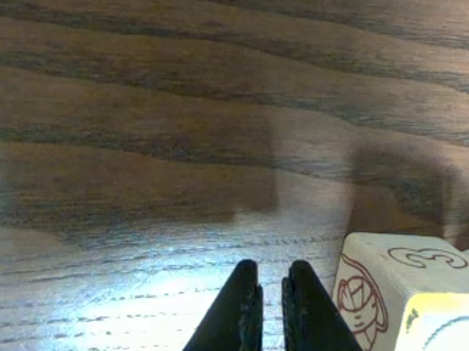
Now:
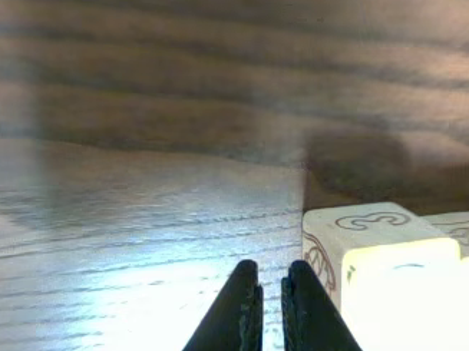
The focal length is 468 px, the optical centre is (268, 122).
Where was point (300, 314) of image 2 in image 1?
on the gripper
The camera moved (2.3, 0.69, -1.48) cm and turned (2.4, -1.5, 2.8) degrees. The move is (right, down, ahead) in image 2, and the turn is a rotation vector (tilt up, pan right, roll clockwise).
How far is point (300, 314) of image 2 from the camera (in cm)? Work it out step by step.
Match in image 1: it moves with the camera, so can't triangulate
Estimated depth ≈ 7.3 cm
